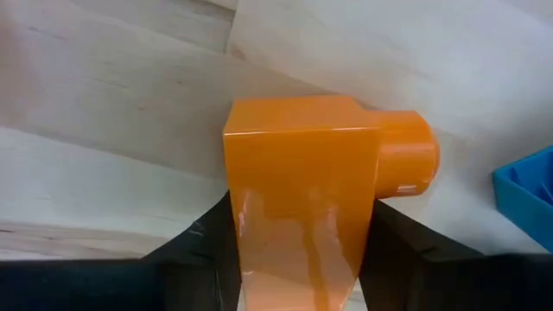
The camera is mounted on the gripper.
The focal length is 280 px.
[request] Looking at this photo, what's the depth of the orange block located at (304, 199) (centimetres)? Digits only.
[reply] 7
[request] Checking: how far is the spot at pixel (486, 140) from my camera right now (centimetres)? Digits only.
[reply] 11
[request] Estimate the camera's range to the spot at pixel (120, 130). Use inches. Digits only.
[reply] 3
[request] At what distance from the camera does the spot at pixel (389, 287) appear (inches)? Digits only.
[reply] 3
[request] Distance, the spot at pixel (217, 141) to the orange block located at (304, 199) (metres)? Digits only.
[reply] 0.04
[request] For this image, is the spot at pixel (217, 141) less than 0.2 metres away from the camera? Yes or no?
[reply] Yes.
